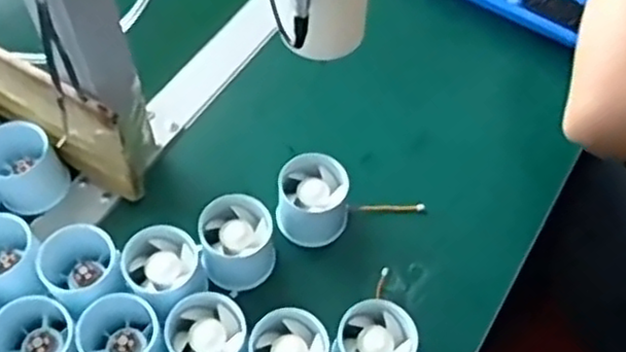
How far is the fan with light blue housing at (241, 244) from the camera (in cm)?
51.8
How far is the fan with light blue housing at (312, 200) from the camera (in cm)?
53.9
